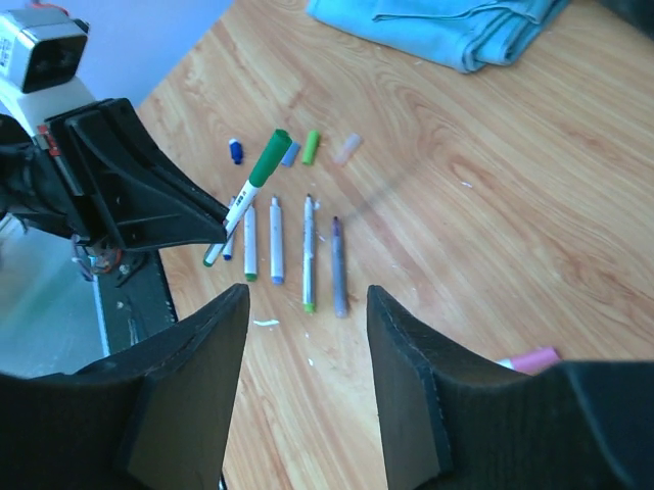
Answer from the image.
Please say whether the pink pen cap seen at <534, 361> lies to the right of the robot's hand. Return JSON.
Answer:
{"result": true}
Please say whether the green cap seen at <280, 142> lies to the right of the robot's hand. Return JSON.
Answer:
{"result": false}
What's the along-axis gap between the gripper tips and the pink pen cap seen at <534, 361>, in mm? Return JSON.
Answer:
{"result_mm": 34}
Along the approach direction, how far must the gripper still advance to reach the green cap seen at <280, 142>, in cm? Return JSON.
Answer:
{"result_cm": 11.0}
